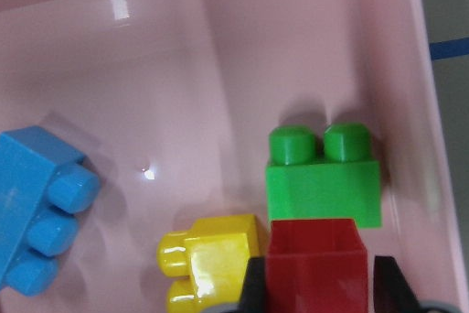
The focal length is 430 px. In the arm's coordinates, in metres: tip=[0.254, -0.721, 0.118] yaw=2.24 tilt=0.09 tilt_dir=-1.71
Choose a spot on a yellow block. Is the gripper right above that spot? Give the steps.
Yellow block: at (209, 253)
Going straight down, the gripper lands at: (321, 281)
Offset right in the image ≈ -0.064 m
Offset up in the image ≈ -0.017 m, after correcting for the viewing angle (in raw pixels, the point is above the landing spot)
Image right, in the arm's axes = (cos(yaw), sin(yaw)) = (cos(2.24), sin(2.24)) = (-0.620, 0.784)
Image up, in the arm's axes = (-sin(yaw), cos(yaw)) = (-0.784, -0.620)
Move = offset right × image right + offset up × image up = -0.064 × (-0.620, 0.784) + (-0.017) × (-0.784, -0.620) = (0.053, -0.040) m
Target = tip + move = (0.254, -0.721) + (0.053, -0.040) = (0.307, -0.761) m
Distance to move = √(0.053² + (-0.040)²) = 0.066 m
Lined up (within 0.02 m)? 0.066 ≥ 0.02, so no
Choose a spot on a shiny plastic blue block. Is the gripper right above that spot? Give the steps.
Shiny plastic blue block: at (43, 183)
Going straight down, the gripper lands at: (321, 281)
Offset right in the image ≈ -0.160 m
Offset up in the image ≈ 0.026 m
Image right, in the arm's axes = (cos(yaw), sin(yaw)) = (cos(2.24), sin(2.24)) = (-0.620, 0.784)
Image up, in the arm's axes = (-sin(yaw), cos(yaw)) = (-0.784, -0.620)
Move = offset right × image right + offset up × image up = -0.160 × (-0.620, 0.784) + 0.026 × (-0.784, -0.620) = (0.079, -0.142) m
Target = tip + move = (0.254, -0.721) + (0.079, -0.142) = (0.333, -0.863) m
Distance to move = √(0.079² + (-0.142)²) = 0.162 m
Lined up (within 0.02 m)? 0.162 ≥ 0.02, so no
